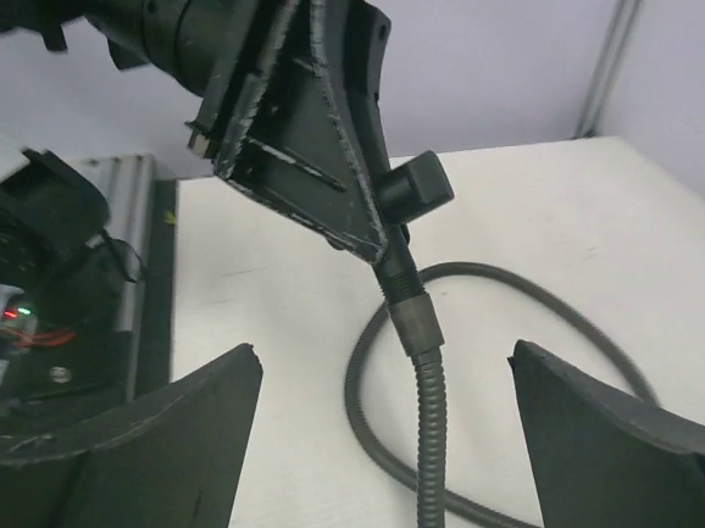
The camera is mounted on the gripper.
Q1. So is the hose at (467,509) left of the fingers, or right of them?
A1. Right.

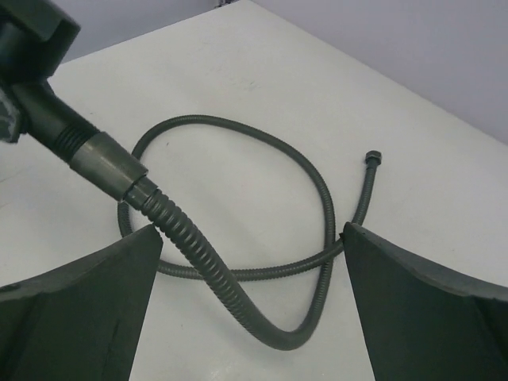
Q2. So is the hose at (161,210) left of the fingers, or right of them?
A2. Left.

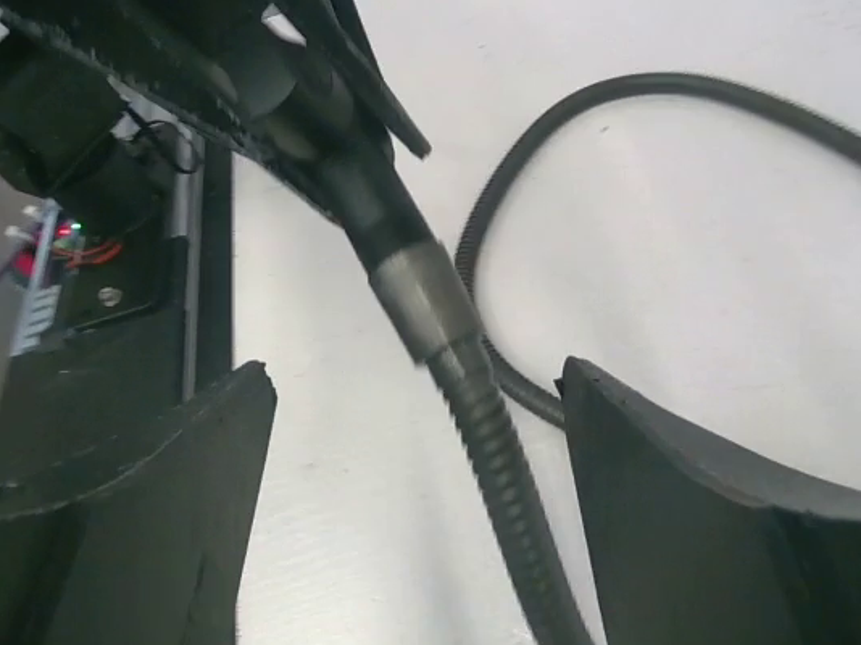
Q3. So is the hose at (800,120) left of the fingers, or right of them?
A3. Right.

